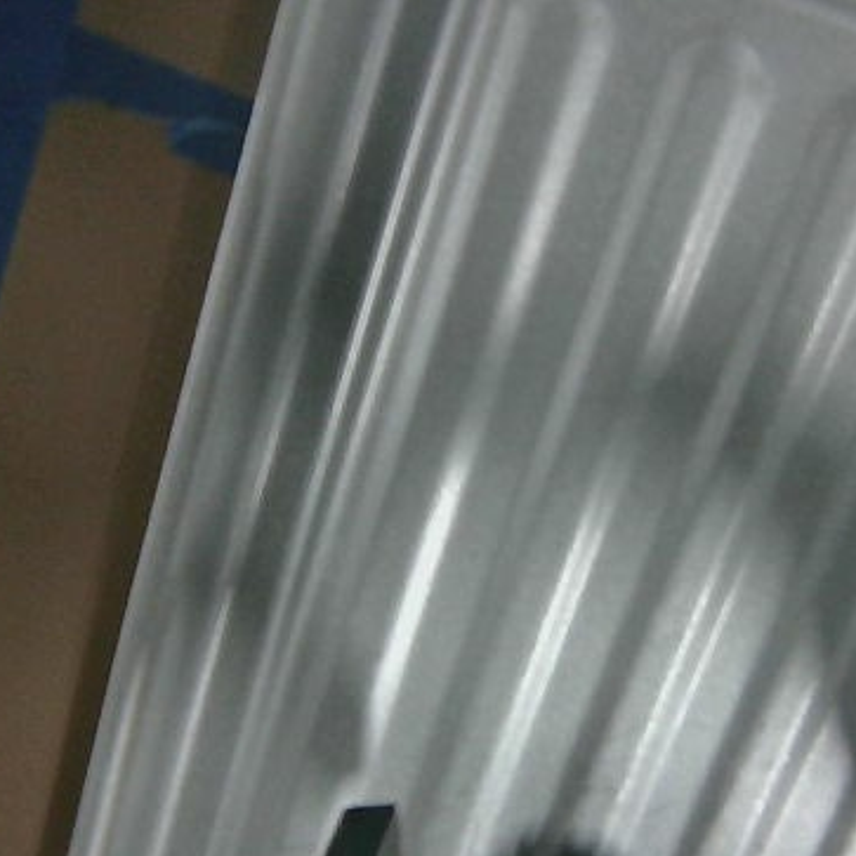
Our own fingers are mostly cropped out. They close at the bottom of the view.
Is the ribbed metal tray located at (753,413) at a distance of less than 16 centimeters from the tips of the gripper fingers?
Yes
